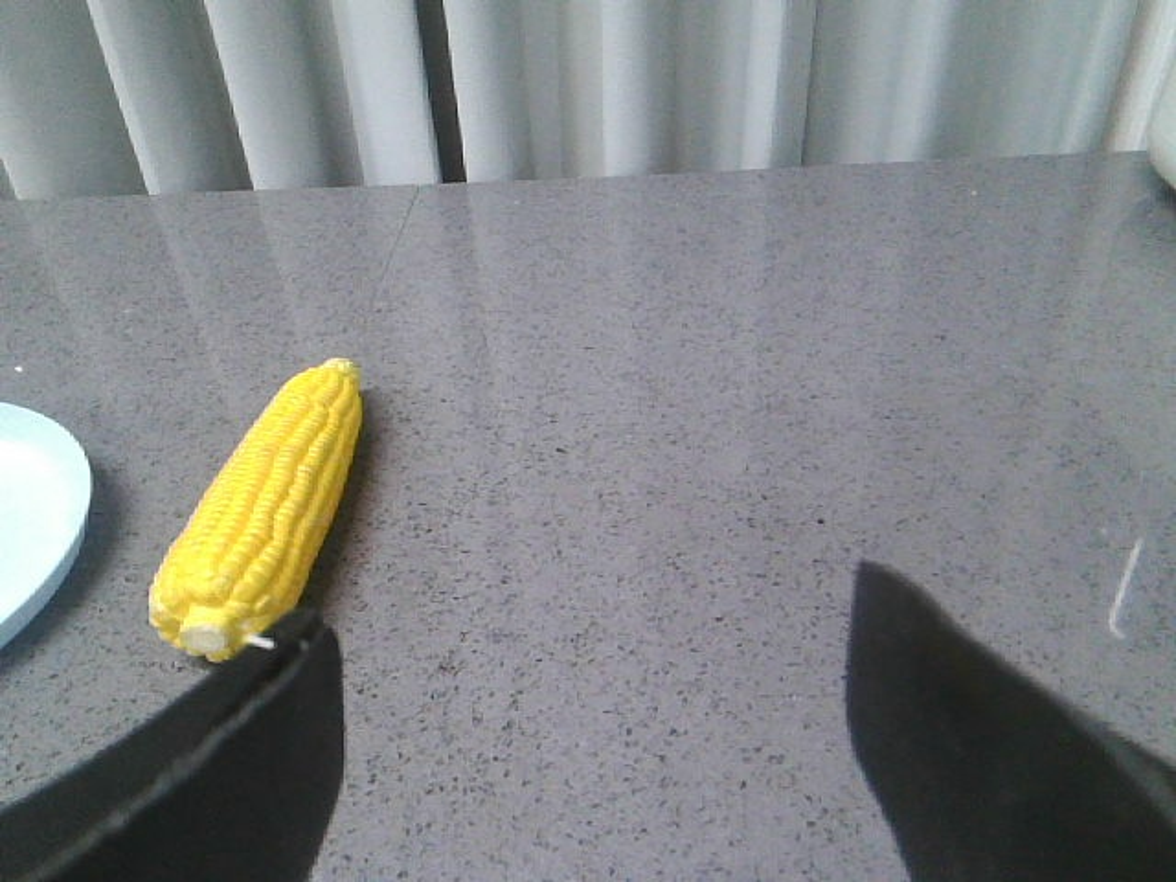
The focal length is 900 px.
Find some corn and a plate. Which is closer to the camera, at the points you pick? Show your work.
Corn: pixel (234, 570), depth: about 31.6 cm
Plate: pixel (43, 458), depth: about 42.3 cm
Comparison: 31.6 < 42.3
Closer to the camera: corn
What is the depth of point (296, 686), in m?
0.099
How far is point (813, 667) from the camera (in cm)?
32.5
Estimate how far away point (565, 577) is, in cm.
36.7
